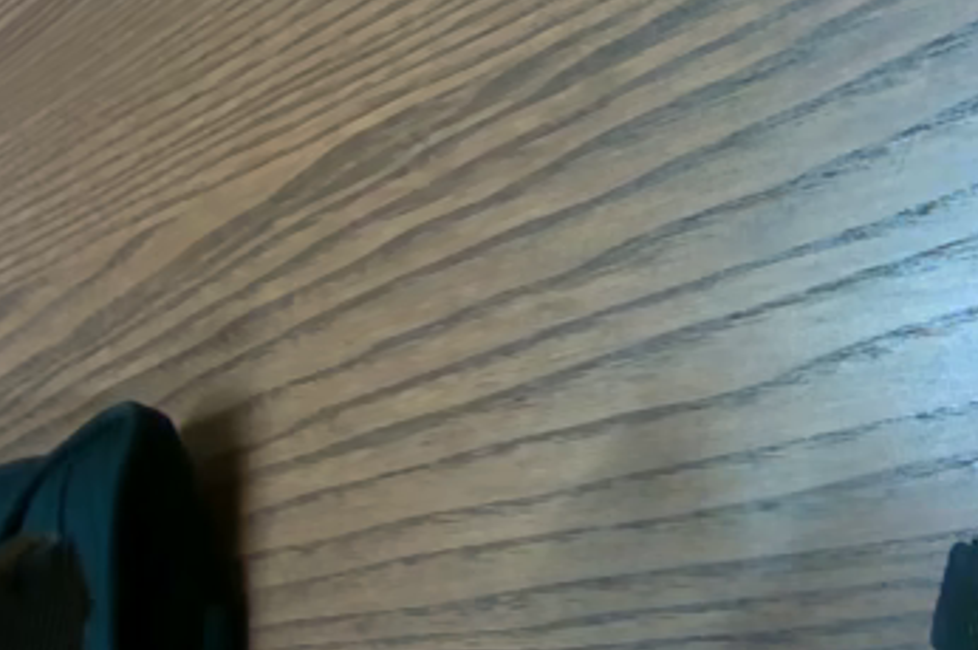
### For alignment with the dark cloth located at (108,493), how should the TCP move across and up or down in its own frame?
left by 86 millimeters; down by 58 millimeters

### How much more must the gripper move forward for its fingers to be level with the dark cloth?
82 millimeters

